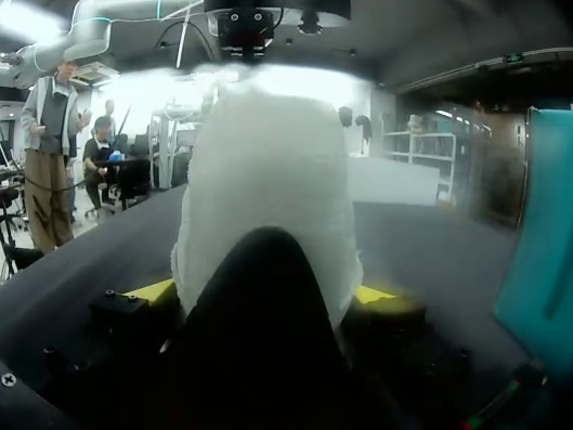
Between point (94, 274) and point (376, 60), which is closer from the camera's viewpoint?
point (94, 274)

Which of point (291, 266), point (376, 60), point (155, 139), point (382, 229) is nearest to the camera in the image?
point (291, 266)

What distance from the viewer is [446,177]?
2.910 m

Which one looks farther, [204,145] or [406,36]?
[406,36]

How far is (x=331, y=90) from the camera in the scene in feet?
13.737

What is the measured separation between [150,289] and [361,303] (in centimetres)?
8.8

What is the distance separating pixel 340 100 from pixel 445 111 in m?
2.382

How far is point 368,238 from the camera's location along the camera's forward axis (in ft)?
0.899

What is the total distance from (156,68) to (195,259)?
4.751 meters

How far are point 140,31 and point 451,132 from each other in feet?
16.921

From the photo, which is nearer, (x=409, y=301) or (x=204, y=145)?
(x=204, y=145)

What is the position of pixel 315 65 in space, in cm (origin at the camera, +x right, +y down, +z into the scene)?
(68.4, -304.2, 395.8)

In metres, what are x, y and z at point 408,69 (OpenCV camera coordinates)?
(2.581, -2.832, 3.444)

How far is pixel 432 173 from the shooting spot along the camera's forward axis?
49.9 centimetres

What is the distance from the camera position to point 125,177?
188.1 centimetres

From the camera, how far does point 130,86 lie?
309.6 cm

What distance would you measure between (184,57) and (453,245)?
463.1cm

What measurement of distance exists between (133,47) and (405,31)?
15.608ft

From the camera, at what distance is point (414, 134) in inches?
141.22

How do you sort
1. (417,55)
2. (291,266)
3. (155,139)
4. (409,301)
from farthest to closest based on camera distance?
(417,55) > (155,139) > (409,301) > (291,266)

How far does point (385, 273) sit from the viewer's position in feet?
0.626

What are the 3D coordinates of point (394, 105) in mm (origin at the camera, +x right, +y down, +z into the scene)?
(2550, -2425, 4381)

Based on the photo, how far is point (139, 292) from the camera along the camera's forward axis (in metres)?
0.077
